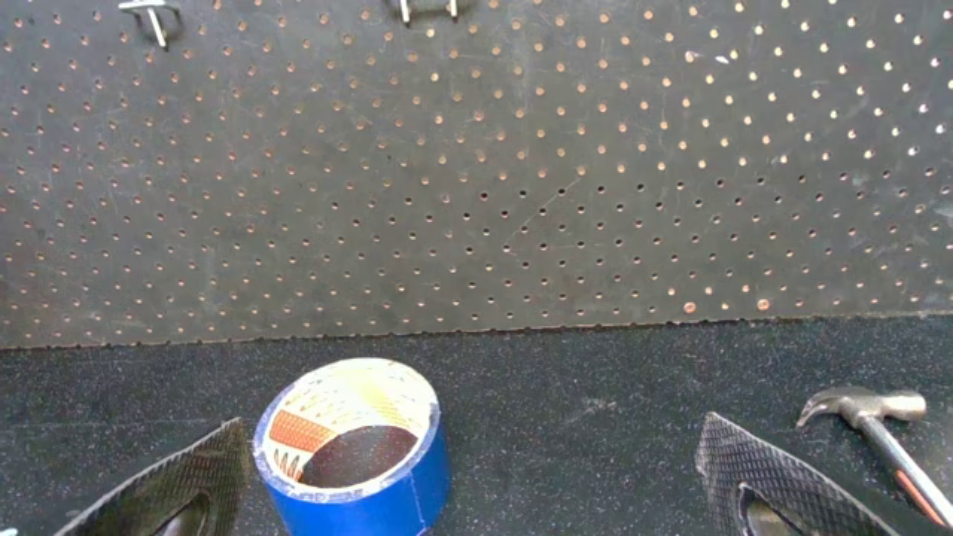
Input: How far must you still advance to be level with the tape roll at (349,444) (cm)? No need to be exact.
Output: Close to 14 cm.
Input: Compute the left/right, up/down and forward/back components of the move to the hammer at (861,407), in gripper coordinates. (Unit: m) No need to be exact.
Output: Move the gripper 0.21 m right, 0.12 m down and 0.13 m forward.
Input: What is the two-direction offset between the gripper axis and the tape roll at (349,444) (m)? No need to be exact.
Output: Move 0.08 m left and 0.16 m down.
